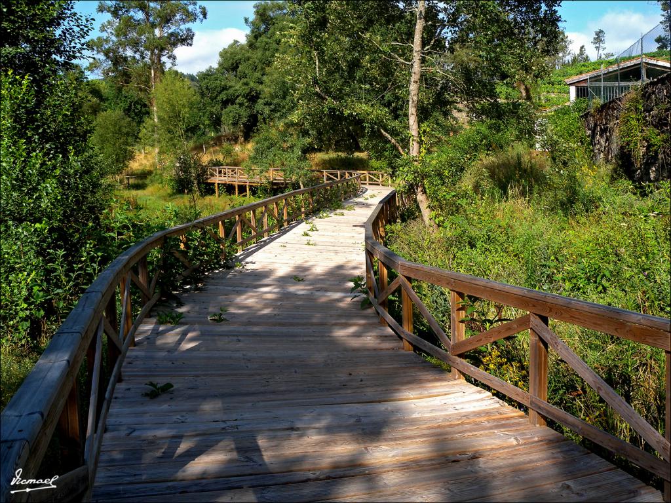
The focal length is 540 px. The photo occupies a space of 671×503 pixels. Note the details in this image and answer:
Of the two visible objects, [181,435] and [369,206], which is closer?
[181,435]

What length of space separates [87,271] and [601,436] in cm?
922

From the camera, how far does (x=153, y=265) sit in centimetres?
711

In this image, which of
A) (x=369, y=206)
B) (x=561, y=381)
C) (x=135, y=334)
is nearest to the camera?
(x=561, y=381)

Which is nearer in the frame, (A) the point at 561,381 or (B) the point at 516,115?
(A) the point at 561,381

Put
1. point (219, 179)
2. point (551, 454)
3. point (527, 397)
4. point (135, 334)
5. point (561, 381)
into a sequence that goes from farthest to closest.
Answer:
point (219, 179)
point (135, 334)
point (561, 381)
point (527, 397)
point (551, 454)

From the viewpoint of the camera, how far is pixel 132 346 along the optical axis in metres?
5.07

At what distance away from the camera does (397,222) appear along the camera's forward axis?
14344 millimetres

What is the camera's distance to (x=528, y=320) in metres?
3.33

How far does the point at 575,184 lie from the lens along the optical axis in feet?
37.1

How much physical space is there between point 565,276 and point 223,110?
4346cm

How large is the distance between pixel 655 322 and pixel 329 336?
3.80 metres

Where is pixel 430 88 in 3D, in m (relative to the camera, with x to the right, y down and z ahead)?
(2.70, -4.61, 15.20)

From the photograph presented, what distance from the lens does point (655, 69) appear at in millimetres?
23641

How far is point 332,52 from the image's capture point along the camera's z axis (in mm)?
15438

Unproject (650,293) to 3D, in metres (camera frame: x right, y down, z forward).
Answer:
(3.79, 0.50, 6.45)

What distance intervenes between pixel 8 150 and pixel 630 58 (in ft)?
74.5

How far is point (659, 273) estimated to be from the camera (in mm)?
6781

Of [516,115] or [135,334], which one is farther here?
[516,115]

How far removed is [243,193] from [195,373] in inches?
1463

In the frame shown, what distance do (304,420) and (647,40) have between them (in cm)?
1820

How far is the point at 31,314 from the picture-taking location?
1016 cm

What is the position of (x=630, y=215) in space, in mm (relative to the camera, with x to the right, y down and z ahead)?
(5032, -609, 9148)
